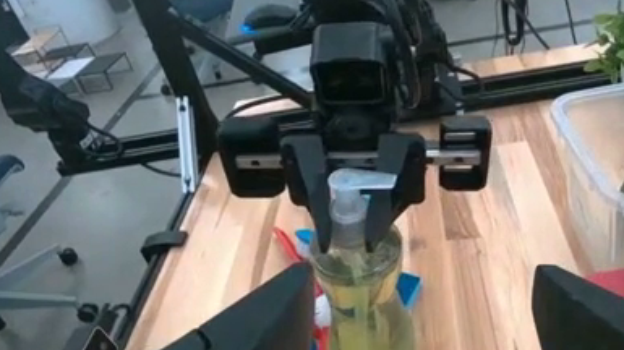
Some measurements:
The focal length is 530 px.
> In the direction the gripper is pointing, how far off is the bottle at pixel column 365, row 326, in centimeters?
20.2
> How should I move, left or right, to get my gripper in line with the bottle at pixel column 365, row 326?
left
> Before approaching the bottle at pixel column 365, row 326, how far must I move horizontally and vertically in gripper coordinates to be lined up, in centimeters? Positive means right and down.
(-1.7, 15.1)
